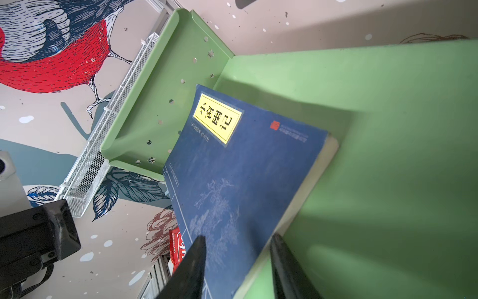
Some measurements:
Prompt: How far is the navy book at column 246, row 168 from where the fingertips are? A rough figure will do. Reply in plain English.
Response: The navy book at column 246, row 168 lies roughly 2 in from the fingertips.

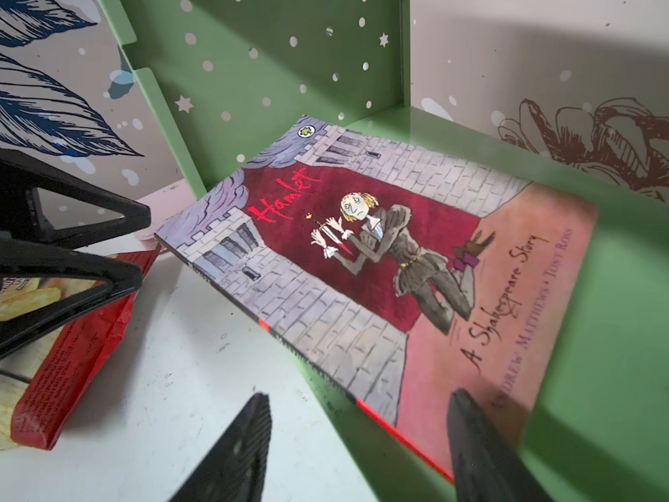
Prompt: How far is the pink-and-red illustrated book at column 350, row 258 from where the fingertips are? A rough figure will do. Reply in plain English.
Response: The pink-and-red illustrated book at column 350, row 258 lies roughly 3 in from the fingertips.

